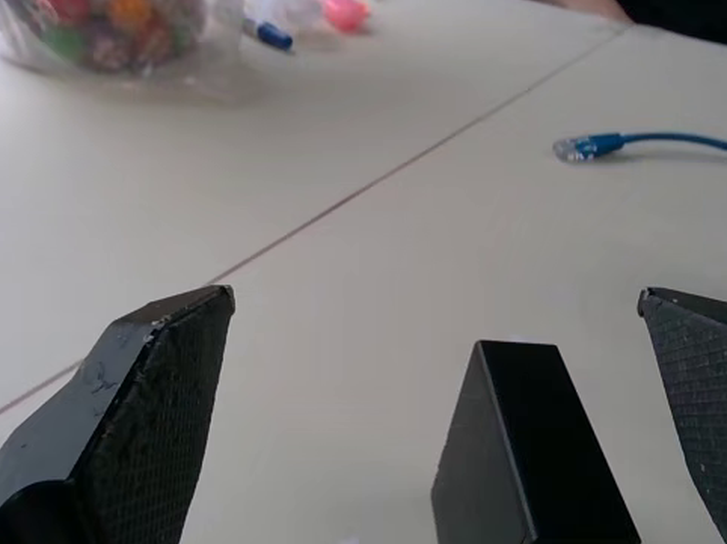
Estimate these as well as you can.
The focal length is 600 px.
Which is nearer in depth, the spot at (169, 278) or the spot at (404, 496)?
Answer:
The spot at (404, 496)
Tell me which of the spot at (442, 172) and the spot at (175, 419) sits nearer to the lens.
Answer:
The spot at (175, 419)
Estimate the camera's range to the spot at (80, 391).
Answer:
~0.067 m
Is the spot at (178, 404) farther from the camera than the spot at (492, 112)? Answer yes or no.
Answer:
No
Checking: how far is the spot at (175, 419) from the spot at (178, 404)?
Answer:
~0.002 m
